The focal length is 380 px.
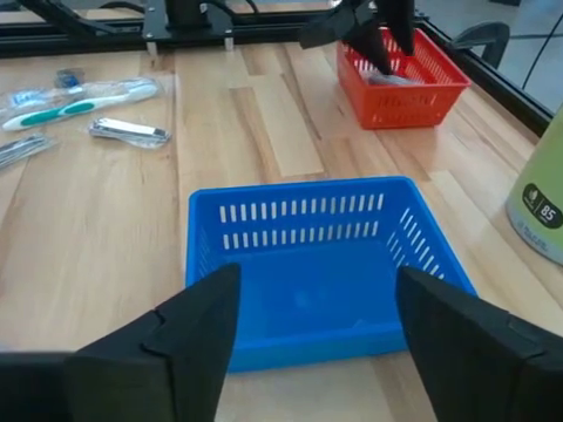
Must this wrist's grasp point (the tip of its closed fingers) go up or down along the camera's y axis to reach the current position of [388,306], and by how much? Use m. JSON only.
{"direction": "down", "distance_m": 0.046}

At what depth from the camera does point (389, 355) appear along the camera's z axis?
0.234 m

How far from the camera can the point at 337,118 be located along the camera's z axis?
16.83 inches

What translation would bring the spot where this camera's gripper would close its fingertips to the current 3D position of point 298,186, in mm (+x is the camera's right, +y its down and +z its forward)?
(-1, -35, 150)

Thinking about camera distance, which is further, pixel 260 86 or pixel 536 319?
pixel 260 86

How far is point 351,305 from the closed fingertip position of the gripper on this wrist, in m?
0.158

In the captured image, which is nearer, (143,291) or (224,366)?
(224,366)

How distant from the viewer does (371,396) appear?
0.710 ft

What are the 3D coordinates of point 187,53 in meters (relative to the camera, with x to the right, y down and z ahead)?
(-0.132, -0.222, 0.538)

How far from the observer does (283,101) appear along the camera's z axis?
45.2 cm

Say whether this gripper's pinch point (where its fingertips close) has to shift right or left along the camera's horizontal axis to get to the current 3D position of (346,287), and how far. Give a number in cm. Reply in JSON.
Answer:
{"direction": "right", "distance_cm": 3.3}

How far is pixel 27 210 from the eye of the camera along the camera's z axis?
315 mm

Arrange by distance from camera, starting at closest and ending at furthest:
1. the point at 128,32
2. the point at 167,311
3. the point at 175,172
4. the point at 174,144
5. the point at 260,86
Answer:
the point at 167,311
the point at 175,172
the point at 174,144
the point at 260,86
the point at 128,32

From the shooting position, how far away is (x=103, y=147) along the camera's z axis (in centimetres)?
37.9

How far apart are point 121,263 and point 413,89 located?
30.6 centimetres

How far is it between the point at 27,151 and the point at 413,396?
389 mm

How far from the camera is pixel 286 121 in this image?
0.421 metres

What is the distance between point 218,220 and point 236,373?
98 millimetres

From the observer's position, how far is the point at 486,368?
65 mm

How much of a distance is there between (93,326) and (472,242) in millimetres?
284

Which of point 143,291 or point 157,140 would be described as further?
point 157,140

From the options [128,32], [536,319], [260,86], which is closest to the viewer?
[536,319]

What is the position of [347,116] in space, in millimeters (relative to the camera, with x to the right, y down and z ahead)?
(75, -107, 432)

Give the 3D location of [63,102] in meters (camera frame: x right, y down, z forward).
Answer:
(-0.240, -0.120, 0.424)

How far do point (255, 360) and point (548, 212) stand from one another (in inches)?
9.36

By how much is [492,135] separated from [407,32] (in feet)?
0.485

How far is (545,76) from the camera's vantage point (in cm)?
250.1
